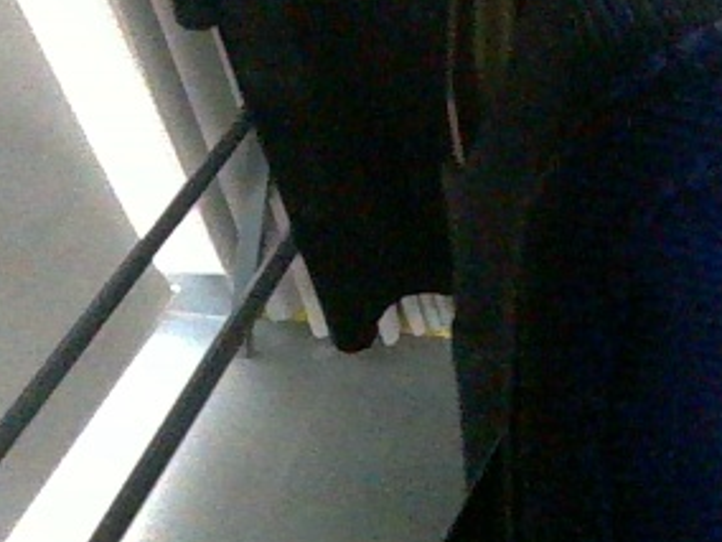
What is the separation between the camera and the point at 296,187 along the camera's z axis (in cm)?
104.4

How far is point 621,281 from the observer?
0.060 metres

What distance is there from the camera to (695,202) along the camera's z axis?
0.195 feet

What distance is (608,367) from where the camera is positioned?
6.1 centimetres

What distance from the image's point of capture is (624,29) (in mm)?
60

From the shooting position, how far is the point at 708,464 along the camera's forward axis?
0.062m
